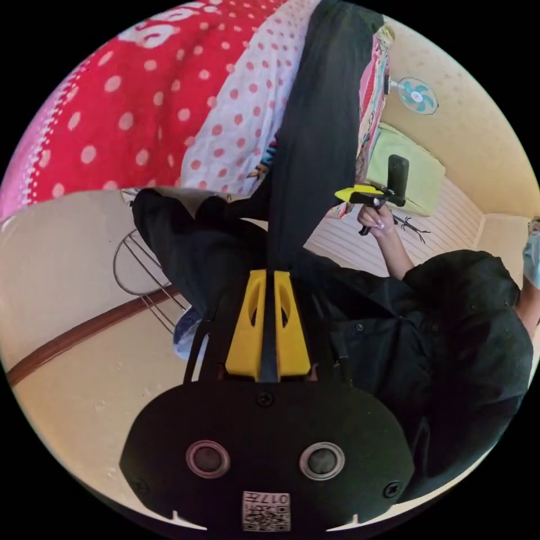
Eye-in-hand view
1. Could you estimate how far the spot at (201, 394) is from the camera?
~0.045m.
2. Find the real distance, not the image one, between the spot at (201, 394) and the spot at (208, 386).
~0.004m.
3. Estimate how far from the lens the spot at (265, 411) is.
~0.042m.
4. What depth does the camera see the spot at (208, 386) at?
~0.048m.
5. Say the depth of the spot at (216, 404).
~0.043m.
6. what depth is the spot at (311, 408) at
~0.043m.
7. What's the z-distance of the spot at (235, 402) from the camera?
~0.044m.
8. what is distance between the spot at (265, 411) and the spot at (311, 408)
~0.016m.
